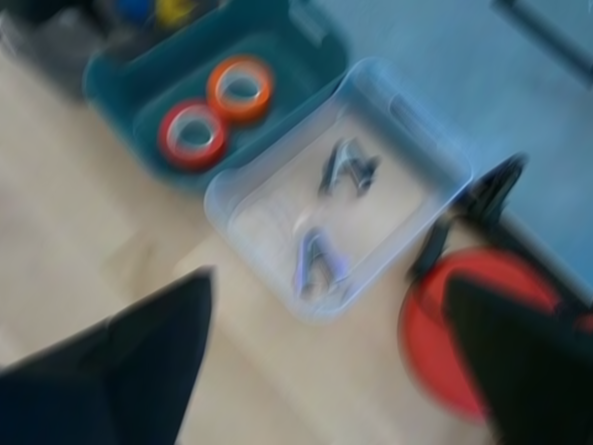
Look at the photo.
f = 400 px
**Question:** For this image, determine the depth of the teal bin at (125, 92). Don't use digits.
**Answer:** Thirty-six centimetres.

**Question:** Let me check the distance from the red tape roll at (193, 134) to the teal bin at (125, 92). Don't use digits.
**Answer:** Seven centimetres.

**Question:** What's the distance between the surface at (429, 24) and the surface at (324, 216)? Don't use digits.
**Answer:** One hundred thirty-three centimetres.

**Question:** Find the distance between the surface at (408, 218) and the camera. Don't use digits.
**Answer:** Forty centimetres.

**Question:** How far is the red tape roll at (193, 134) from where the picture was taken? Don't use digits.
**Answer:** Thirty-nine centimetres.

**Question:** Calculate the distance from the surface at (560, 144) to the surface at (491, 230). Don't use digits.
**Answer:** One hundred twenty-four centimetres.

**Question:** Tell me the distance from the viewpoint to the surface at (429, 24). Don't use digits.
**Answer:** One hundred forty-three centimetres.

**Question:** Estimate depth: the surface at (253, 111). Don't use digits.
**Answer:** Thirty-nine centimetres.

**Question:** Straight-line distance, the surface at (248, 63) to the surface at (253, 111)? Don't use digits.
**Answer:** Five centimetres.

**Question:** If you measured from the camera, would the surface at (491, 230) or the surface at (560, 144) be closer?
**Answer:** The surface at (491, 230).

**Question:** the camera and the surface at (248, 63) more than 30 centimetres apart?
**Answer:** Yep.

